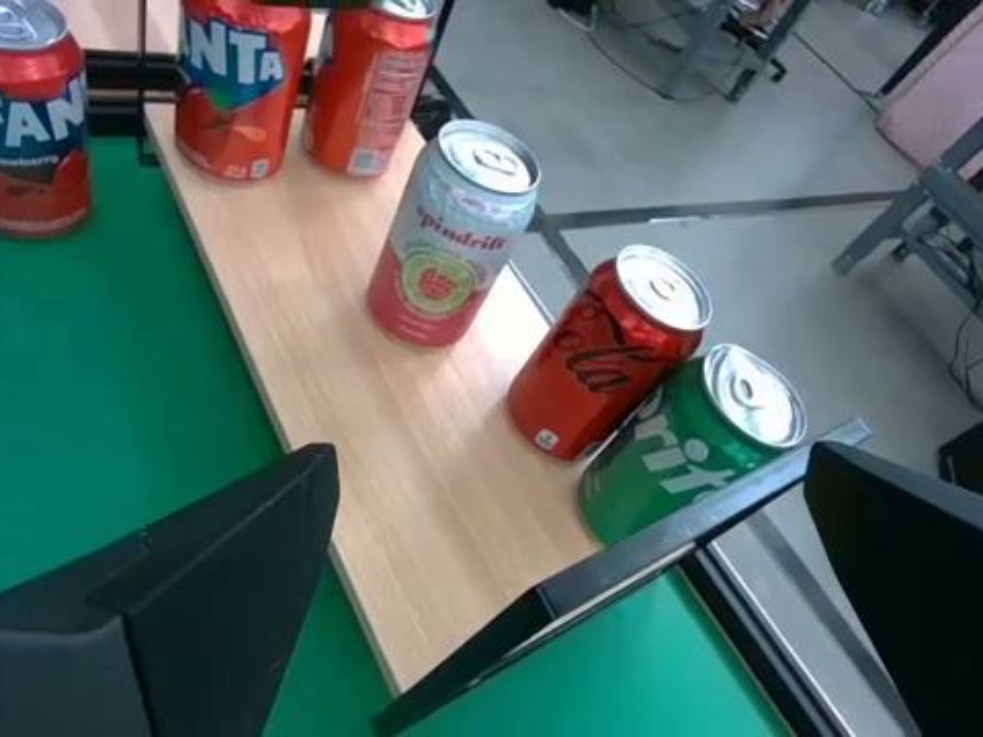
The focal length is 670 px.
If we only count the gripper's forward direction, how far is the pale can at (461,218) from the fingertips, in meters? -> I'd say 0.230 m.
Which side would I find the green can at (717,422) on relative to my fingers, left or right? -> The green can at (717,422)? right.
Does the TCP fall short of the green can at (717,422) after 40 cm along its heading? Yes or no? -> No.
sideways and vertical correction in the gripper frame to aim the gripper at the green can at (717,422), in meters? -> The alignment correction needed for the green can at (717,422) in the end effector's frame is 0.074 m to the right and 0.070 m down.
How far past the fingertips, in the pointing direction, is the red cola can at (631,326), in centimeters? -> 20.1 cm in the pointing direction.
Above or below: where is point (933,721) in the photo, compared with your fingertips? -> Point (933,721) appears below the fingertips in the photo.
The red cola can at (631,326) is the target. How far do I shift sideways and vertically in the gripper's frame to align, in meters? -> The gripper should go 0.040 m to the right and 0.038 m down.
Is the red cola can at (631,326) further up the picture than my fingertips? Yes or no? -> Yes.
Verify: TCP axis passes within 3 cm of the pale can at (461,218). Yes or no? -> No.
